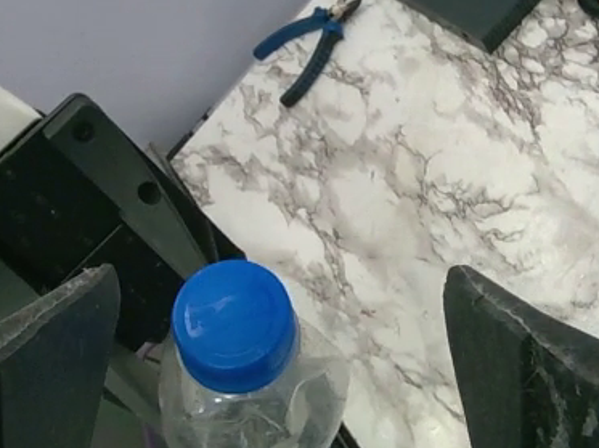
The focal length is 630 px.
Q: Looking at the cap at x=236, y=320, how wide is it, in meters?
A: 0.029 m
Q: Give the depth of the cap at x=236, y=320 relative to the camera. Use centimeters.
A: 14.9 cm
